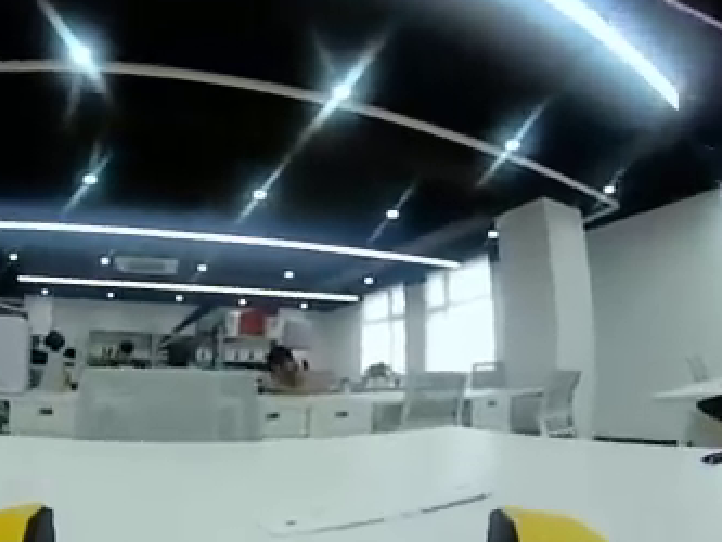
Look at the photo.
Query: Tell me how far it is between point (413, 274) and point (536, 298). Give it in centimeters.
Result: Roughly 213.9 cm in a straight line.
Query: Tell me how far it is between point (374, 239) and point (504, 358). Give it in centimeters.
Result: Roughly 226.3 cm in a straight line.
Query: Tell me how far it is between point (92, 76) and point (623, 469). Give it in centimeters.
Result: Roughly 346.7 cm in a straight line.
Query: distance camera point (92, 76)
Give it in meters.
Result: The depth is 2.610 m.
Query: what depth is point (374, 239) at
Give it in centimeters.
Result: Point (374, 239) sits about 581.3 cm away.
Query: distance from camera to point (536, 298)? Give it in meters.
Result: 4.264 m.
